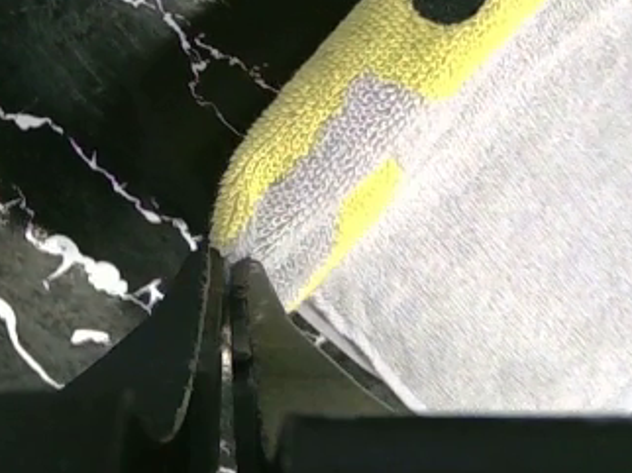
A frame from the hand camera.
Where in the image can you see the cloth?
<631, 99>
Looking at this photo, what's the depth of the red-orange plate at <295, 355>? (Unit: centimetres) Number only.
not found
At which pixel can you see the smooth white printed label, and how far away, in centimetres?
not in this picture
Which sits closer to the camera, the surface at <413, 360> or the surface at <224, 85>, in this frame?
surface at <224, 85>
